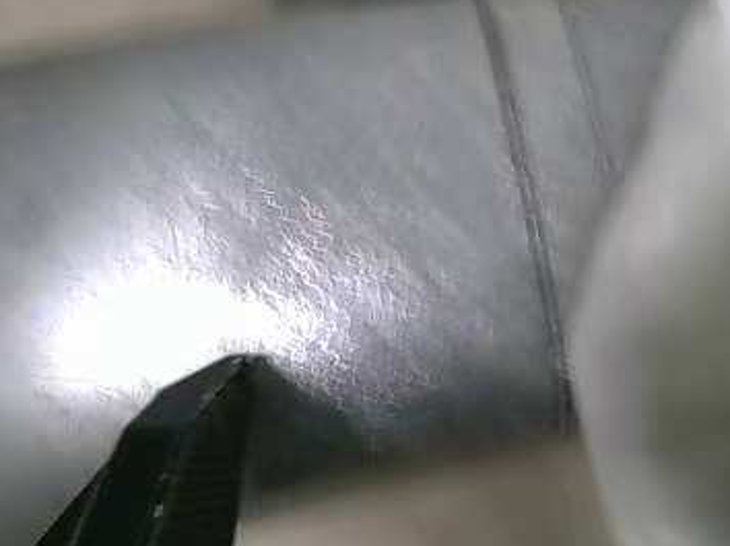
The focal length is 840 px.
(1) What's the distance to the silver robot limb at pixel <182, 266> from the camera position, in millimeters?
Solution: 115 millimeters.
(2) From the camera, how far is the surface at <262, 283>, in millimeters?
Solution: 114 millimeters.
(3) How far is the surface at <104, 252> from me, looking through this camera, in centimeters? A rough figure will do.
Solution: 12 centimeters.
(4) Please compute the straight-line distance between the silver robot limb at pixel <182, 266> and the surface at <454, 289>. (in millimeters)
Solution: 37 millimeters.
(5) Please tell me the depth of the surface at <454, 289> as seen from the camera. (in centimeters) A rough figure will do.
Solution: 11 centimeters.
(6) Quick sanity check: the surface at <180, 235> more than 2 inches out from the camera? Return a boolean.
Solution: True
